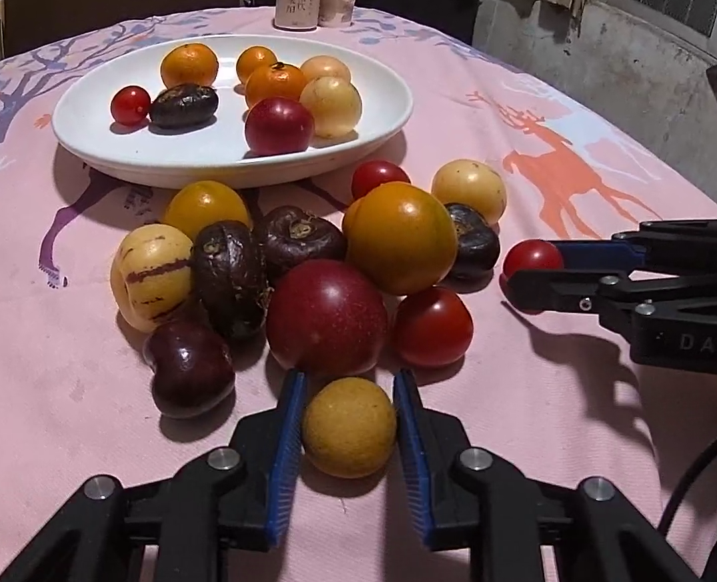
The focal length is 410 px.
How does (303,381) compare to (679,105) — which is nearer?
(303,381)

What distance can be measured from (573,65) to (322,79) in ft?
5.120

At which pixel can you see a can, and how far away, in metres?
(295, 1), 0.473 metres

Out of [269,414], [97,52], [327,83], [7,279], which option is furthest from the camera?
[97,52]

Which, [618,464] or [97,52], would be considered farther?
[97,52]

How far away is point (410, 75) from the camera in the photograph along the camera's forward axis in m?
0.402

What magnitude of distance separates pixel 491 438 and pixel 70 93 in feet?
1.087

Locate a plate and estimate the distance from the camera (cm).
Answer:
(234, 162), 17.2 cm

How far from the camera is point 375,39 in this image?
49.7cm

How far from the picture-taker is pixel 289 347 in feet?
0.405

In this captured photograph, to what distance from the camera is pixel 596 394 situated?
0.487 feet

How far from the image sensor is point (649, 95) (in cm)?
106.2

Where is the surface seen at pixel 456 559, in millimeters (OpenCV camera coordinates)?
(30, 80, 101)

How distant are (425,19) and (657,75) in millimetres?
955

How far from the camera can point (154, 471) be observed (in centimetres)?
11.0

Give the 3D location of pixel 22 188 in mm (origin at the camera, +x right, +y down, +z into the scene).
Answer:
(-217, -65, 193)

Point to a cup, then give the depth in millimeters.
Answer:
(339, 1), 509 millimeters

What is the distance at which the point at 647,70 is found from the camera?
1.027 meters

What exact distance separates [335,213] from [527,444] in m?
0.146

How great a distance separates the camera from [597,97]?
1.253 m
